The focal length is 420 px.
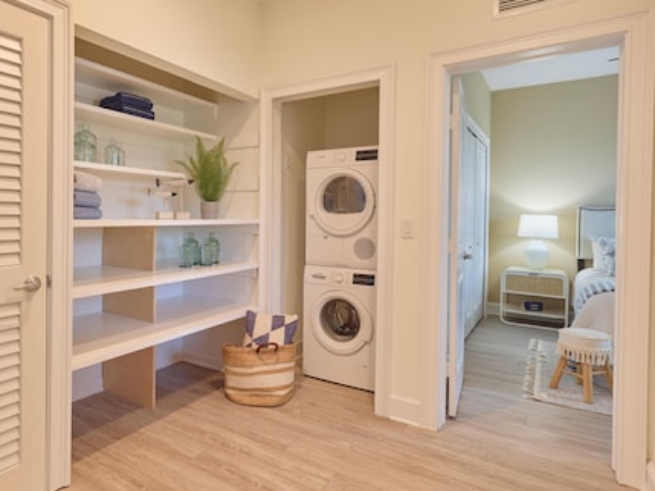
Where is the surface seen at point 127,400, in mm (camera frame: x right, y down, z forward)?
(-1310, 1014, 2589)

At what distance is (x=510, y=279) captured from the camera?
551 cm

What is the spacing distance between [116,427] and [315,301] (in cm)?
159

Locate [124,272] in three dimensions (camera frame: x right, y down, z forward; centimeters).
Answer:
(-126, 17, 247)

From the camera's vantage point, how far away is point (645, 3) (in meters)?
2.12

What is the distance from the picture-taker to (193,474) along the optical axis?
189 cm

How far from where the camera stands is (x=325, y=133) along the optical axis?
3991 millimetres

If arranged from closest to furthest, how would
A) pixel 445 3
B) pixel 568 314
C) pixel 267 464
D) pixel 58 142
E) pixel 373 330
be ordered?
pixel 58 142 < pixel 267 464 < pixel 445 3 < pixel 373 330 < pixel 568 314

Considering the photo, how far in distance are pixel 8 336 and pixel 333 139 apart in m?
3.10

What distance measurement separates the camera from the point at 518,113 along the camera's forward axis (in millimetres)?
5786

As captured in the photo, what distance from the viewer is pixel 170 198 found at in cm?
307

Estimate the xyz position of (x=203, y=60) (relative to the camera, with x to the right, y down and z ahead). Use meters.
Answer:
(-0.77, -1.15, 2.54)

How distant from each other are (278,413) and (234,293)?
996 mm

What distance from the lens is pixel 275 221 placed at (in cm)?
320

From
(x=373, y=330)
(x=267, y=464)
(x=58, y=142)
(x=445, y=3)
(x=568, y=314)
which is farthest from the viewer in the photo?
(x=568, y=314)

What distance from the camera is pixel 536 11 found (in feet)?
7.58

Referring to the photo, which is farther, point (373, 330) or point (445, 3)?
point (373, 330)

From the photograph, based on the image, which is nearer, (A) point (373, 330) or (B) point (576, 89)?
(A) point (373, 330)

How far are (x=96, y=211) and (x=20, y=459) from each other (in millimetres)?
1229

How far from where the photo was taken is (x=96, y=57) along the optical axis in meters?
2.46

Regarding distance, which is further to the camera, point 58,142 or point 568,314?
point 568,314

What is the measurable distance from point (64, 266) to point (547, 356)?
3.97 metres

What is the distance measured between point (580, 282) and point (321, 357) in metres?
2.98
